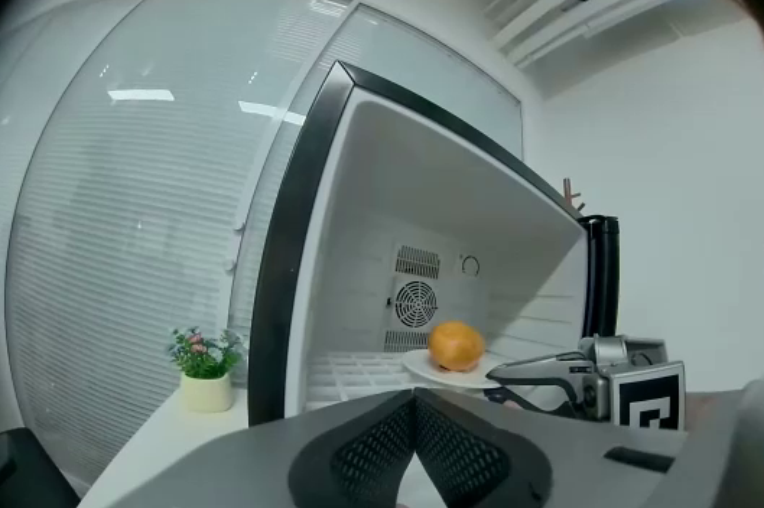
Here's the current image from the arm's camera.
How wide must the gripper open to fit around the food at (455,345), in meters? 0.067 m
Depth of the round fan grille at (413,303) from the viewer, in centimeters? 37.2 cm
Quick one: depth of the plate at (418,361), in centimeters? 25.9 cm
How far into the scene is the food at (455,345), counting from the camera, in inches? 9.7 in
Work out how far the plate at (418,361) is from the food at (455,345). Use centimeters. 5.1 cm
